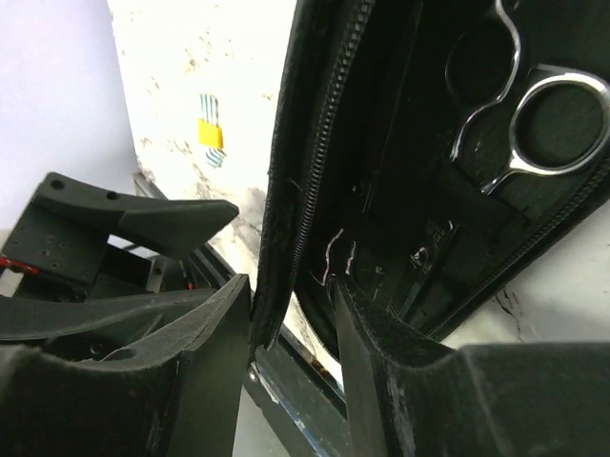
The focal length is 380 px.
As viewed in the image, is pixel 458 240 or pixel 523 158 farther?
pixel 458 240

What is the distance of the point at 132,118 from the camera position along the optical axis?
57.7 centimetres

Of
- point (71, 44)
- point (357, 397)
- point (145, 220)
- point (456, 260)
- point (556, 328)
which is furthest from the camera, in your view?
point (71, 44)

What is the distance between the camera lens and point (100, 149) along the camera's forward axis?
0.64m

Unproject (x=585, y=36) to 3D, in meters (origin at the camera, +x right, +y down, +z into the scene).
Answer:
(0.071, -0.049, 0.094)

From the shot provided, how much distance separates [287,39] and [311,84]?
4.34 inches

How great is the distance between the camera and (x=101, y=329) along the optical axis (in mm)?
191

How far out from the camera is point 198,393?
70mm

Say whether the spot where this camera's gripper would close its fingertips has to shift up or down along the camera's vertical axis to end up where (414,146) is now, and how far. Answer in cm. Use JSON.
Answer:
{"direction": "up", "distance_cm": 5.2}

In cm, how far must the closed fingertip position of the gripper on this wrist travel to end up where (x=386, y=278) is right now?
4.9

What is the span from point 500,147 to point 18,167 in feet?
2.30

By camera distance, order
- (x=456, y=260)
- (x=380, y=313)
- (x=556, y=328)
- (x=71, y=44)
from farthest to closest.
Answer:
(x=71, y=44)
(x=456, y=260)
(x=556, y=328)
(x=380, y=313)

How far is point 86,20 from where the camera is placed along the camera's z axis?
55.7 centimetres

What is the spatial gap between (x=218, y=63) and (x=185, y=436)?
0.881ft

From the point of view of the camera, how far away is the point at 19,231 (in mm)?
214

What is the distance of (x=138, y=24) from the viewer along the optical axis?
423 mm

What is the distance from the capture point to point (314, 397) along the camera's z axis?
28.9 cm

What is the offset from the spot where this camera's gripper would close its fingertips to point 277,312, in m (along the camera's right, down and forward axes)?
(-0.006, 0.014, 0.004)

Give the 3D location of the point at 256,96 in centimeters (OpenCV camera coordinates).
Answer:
(-3.3, -8.7, 24.2)

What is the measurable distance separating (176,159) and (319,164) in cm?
35.6

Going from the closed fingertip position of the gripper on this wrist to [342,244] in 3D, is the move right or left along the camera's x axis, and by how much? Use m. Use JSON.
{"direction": "right", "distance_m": 0.023}

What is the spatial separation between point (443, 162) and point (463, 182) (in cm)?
1.1

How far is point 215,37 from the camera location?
270 mm

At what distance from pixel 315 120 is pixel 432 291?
86 millimetres

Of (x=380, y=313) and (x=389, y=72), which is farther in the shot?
(x=389, y=72)

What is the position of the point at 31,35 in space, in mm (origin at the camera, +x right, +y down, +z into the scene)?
(-396, -280, 532)

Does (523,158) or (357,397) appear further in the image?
(523,158)
